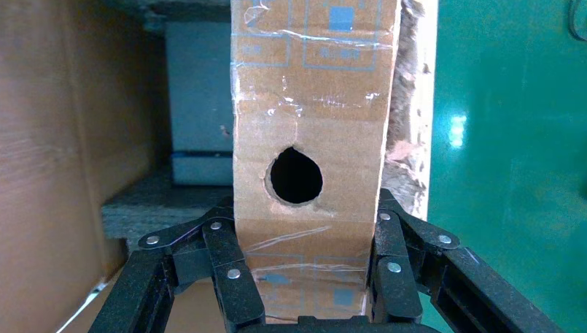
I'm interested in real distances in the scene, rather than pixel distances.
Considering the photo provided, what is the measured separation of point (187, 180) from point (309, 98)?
1.105ft

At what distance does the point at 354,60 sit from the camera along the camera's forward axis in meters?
0.092

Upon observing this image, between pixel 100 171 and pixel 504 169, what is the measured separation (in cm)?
46.2

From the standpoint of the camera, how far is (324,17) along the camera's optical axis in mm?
90

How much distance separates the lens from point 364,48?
0.091 meters

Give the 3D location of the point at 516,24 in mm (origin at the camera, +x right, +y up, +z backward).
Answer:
(237, 151, -336)

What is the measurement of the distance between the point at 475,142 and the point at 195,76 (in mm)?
344

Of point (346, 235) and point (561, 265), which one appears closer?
point (346, 235)

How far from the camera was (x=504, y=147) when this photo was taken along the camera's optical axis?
0.372 m

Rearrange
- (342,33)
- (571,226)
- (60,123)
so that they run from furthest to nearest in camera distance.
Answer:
(571,226)
(60,123)
(342,33)

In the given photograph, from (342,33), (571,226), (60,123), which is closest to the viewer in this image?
(342,33)

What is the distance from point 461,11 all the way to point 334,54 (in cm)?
31.9

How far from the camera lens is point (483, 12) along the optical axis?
33.2 cm

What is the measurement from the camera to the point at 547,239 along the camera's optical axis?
0.407 m

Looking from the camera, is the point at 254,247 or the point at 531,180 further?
the point at 531,180

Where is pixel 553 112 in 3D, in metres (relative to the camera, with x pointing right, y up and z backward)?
(0.299, 0.062, -0.360)

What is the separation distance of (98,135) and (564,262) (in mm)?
595

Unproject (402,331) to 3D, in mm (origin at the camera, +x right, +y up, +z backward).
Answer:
(25, -38, -71)

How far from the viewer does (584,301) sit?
43.5cm

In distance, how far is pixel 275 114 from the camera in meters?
0.098

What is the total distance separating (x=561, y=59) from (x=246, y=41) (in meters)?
0.405

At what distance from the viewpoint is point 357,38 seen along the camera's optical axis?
0.091 meters

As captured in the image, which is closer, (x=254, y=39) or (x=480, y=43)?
(x=254, y=39)
